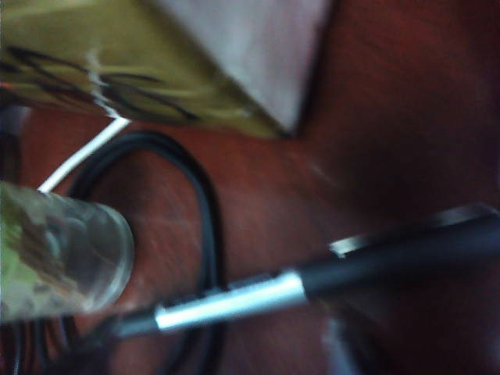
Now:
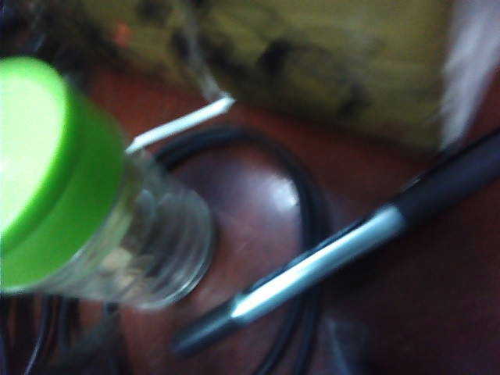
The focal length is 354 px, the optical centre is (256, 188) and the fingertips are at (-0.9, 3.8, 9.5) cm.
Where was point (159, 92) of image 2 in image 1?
[73, 118]
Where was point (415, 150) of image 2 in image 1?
[265, 138]
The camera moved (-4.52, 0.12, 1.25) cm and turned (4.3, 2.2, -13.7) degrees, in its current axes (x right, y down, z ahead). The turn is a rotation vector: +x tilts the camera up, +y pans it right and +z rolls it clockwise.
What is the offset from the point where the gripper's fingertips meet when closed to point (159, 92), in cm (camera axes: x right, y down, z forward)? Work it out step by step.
In image 1: (73, 118)
Lens distortion: small
Corrected for the turn = (73, 118) rotated by (-4.3, -2.2, 13.7) degrees = (78, 101)
Parallax in x = 78 - 159 = -81 px
Pixels from centre = 78 - 256 = -178 px
Depth = (focal length · move right - pixels from centre · move ahead) / parallax = (354 · (-4.52) - (-178) · 1.25) / (-81) = (-1600.08 - (-222.5)) / (-81) = -1377.58 / (-81) = 17.0 cm
Right of the camera = (x - centre x) · depth / focal length = (159 - 256) · 17.0 / 354 = -4.7 cm
Down from the camera = (y - centre y) · depth / focal length = (92 - 188) · 17.0 / 354 = -4.6 cm
Offset = (right, down, depth) - fingertips = (-4.7, -4.6, 17.0) - (-0.9, 3.8, 9.5) = (-3.8, -8.4, 7.5) cm
Between the fingers? no
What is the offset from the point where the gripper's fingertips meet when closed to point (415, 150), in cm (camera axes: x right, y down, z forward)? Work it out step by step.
In image 1: (265, 138)
Lens distortion: small
Corrected for the turn = (265, 138) rotated by (-4.3, -2.2, 13.7) degrees = (260, 167)
Parallax in x = 260 - 415 = -155 px
Pixels from centre = 260 - 256 = 4 px
Depth = (focal length · move right - pixels from centre · move ahead) / parallax = (354 · (-4.52) - 4 · 1.25) / (-155) = (-1600.08 - 5) / (-155) = -1605.08 / (-155) = 10.4 cm
Right of the camera = (x - centre x) · depth / focal length = (415 - 256) · 10.4 / 354 = 4.7 cm
Down from the camera = (y - centre y) · depth / focal length = (150 - 188) · 10.4 / 354 = -1.1 cm
Offset = (right, down, depth) - fingertips = (4.7, -1.1, 10.4) - (-0.9, 3.8, 9.5) = (5.6, -4.9, 0.9) cm
Between the fingers? no
